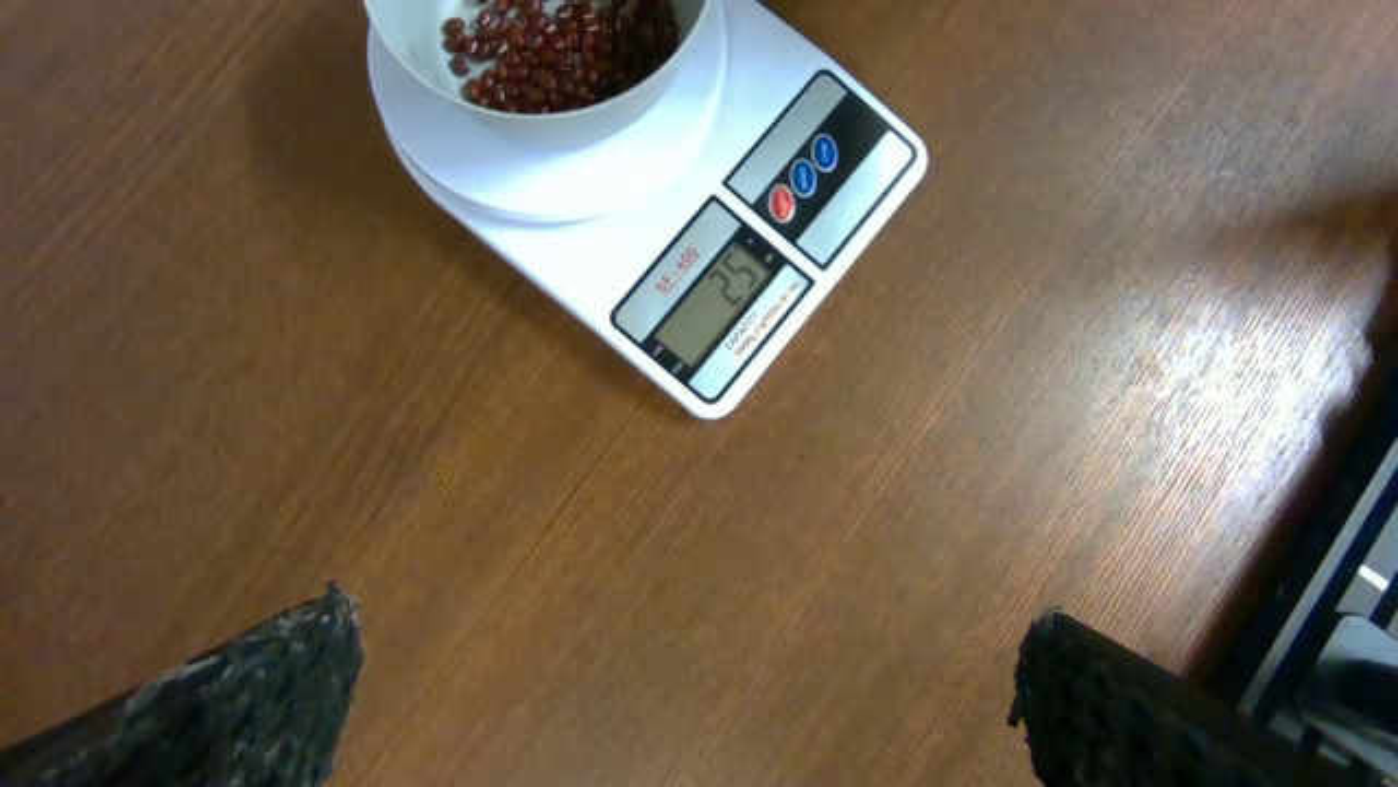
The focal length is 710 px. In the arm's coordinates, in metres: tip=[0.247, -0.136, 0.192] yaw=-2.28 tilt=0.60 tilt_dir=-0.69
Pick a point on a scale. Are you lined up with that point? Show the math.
Scale: at (686, 228)
Where the gripper would land if lowered vertically: (702, 545)
Offset right in the picture: about -0.007 m
Offset up in the picture: about 0.128 m
Picture right, in the arm's axes = (cos(yaw), sin(yaw)) = (cos(-2.28), sin(-2.28)) = (-0.651, -0.759)
Picture up, in the arm's axes = (-sin(yaw), cos(yaw)) = (0.759, -0.651)
Move = offset right * picture right + offset up * picture up = -0.007 * (-0.651, -0.759) + 0.128 * (0.759, -0.651) = (0.102, -0.078) m
Goal = tip + move = (0.247, -0.136) + (0.102, -0.078) = (0.349, -0.214) m
Length of the move = sqrt(0.102^2 + (-0.078)^2) = 0.128 m
Lined up (within 0.02 m)? 0.128 >= 0.02, so no
